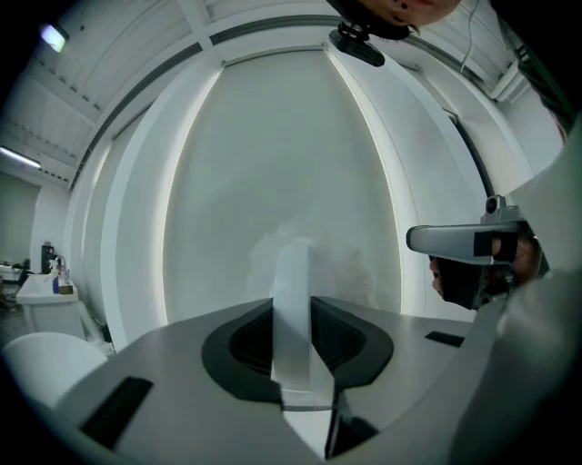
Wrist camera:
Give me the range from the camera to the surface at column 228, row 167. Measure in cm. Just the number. 40.8
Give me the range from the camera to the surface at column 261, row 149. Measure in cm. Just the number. 40.2
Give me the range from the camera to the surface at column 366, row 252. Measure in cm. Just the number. 32.9
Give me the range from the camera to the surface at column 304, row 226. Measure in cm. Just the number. 34.2
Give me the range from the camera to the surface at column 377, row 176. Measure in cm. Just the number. 34.2
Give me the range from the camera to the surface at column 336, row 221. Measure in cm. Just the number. 34.7
